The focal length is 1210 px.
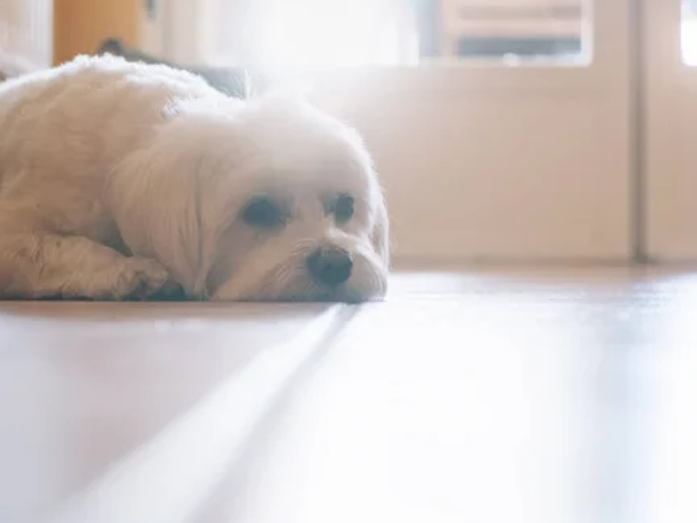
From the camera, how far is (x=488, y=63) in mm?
3431

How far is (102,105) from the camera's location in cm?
174

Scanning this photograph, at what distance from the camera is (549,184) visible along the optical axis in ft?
11.2

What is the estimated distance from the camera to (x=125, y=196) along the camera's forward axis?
5.27 feet

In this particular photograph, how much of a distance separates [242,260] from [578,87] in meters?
2.01

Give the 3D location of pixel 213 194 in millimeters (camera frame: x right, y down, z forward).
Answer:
(-178, -88, 1595)

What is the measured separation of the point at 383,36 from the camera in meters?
3.48

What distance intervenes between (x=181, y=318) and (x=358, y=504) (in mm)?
835

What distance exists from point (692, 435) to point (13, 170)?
4.35ft

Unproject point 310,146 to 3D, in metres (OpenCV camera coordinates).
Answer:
(-0.05, -0.16, 1.65)

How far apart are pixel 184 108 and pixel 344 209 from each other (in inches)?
10.6

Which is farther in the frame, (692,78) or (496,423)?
(692,78)

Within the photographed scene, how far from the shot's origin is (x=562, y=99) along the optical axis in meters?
3.40

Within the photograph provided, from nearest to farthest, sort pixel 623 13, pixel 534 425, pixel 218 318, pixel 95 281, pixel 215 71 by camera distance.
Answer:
1. pixel 534 425
2. pixel 218 318
3. pixel 95 281
4. pixel 215 71
5. pixel 623 13

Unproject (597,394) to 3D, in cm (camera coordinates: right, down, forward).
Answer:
(15, 8, 75)

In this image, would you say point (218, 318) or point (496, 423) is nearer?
point (496, 423)

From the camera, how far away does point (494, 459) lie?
549 millimetres

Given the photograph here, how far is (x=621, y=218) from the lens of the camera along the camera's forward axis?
343 cm

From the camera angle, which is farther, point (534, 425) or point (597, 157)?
point (597, 157)

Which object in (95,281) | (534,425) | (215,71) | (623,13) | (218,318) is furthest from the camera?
(623,13)

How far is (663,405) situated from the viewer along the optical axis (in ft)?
2.32

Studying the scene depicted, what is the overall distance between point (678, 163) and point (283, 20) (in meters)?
1.18

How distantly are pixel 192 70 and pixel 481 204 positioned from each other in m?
1.04
